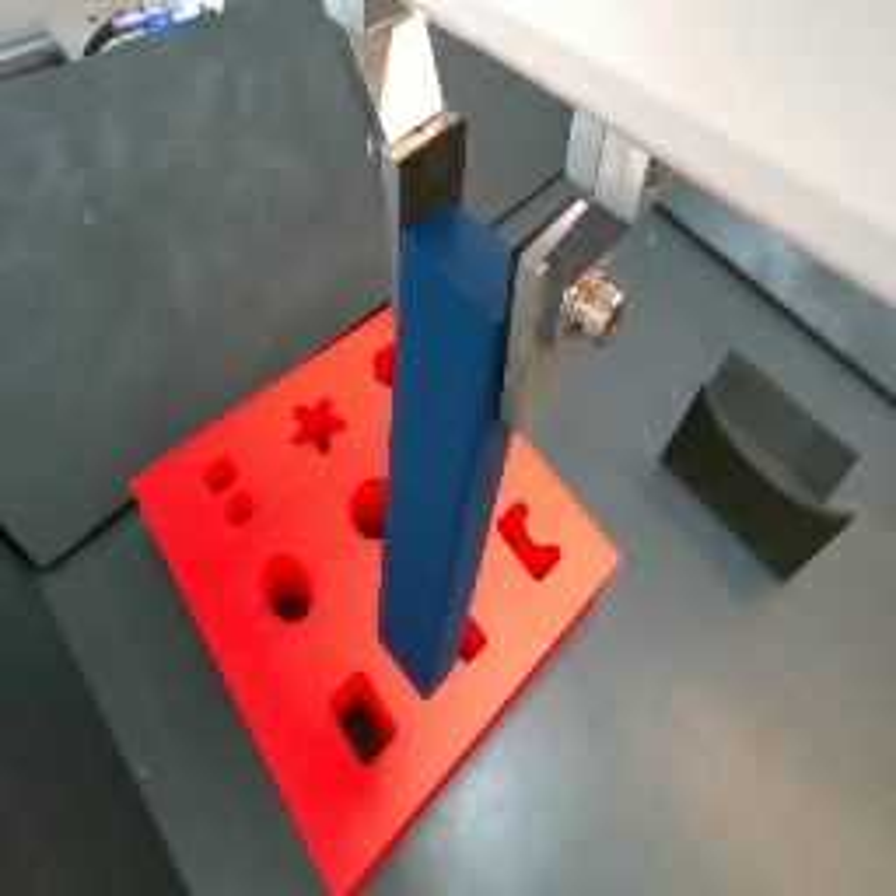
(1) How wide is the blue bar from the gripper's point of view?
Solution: 35 millimetres
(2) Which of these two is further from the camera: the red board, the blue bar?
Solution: the red board
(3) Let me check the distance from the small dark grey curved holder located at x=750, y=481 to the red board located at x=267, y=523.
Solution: 352 millimetres
